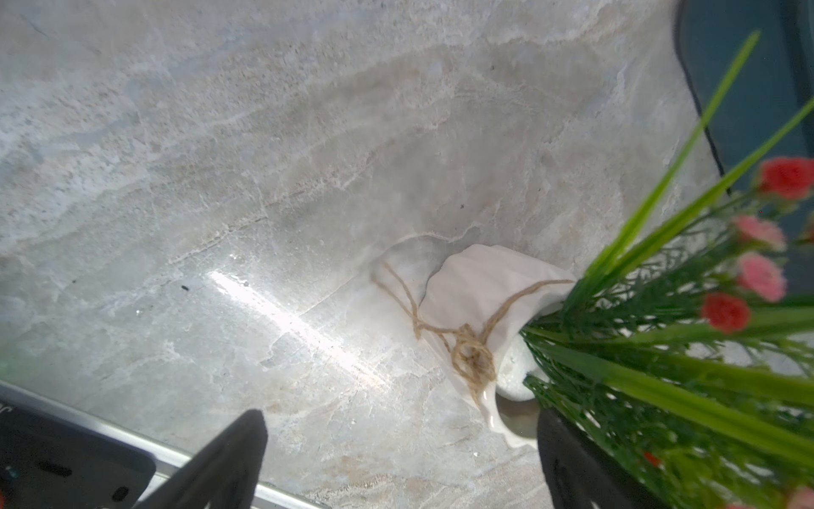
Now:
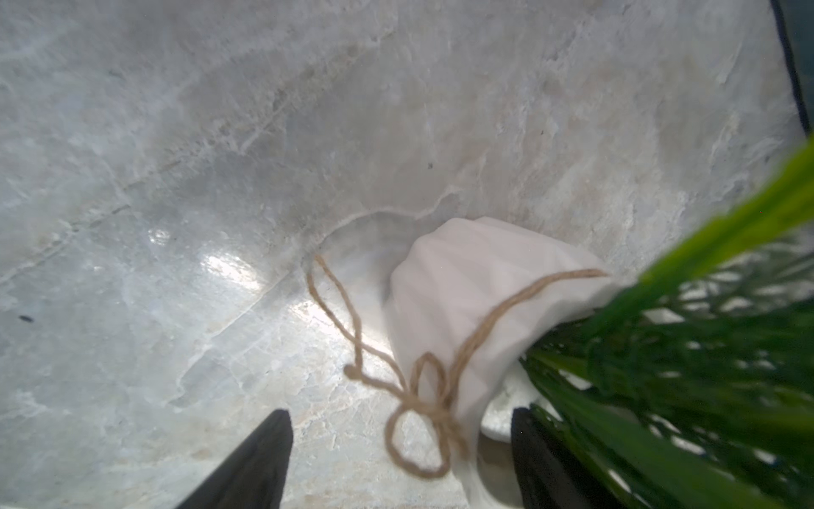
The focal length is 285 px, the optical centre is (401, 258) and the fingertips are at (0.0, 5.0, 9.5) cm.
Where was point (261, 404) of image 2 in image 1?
[324, 372]
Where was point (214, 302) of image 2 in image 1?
[306, 289]
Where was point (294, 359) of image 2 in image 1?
[352, 338]
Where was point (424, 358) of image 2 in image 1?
[464, 327]
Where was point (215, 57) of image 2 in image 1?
[337, 129]
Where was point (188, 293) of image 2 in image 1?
[290, 281]
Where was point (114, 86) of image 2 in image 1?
[275, 143]
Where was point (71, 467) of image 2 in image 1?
[183, 406]
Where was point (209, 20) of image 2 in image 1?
[337, 108]
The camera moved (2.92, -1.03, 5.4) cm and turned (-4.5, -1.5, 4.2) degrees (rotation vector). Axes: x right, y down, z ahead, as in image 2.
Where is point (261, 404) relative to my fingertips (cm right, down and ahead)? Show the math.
Same point in image 1: (324, 372)
Lens distortion: small
With the camera's turn undone = (324, 372) rotated by (4.5, 1.5, -4.2) degrees = (341, 351)
Parallax in x = 341 − 261 = 80 px
Pixels from centre = 341 − 401 = -60 px
Depth = (focal length × move right − pixels from centre × move ahead) ÷ parallax = (285 × 2.92 − (-60) × 5.4) ÷ 80 = (832.2 − (-324)) ÷ 80 = 1156.2 ÷ 80 = 14.5 cm
Right of the camera ≈ -7.1 cm
Down from the camera ≈ 6.9 cm
Offset = (right, down, depth) − fingertips = (-7.1, 6.9, 14.5) − (0.0, 5.0, 9.5) = (-7.1, 1.9, 5.0) cm
Between the fingers? no
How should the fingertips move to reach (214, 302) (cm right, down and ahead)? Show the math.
Same point in image 1: (306, 289)
Lens distortion: small
With the camera's turn undone = (306, 289) rotated by (4.5, 1.5, -4.2) degrees = (316, 273)
Parallax in x = 316 − 214 = 102 px
Pixels from centre = 316 − 401 = -85 px
Depth = (focal length × move right − pixels from centre × move ahead) ÷ parallax = (285 × 2.92 − (-85) × 5.4) ÷ 102 = (832.2 − (-459)) ÷ 102 = 1291.2 ÷ 102 = 12.7 cm
Right of the camera ≈ -8.4 cm
Down from the camera ≈ 1.8 cm
Offset = (right, down, depth) − fingertips = (-8.4, 1.8, 12.7) − (0.0, 5.0, 9.5) = (-8.4, -3.2, 3.2) cm
Between the fingers? no
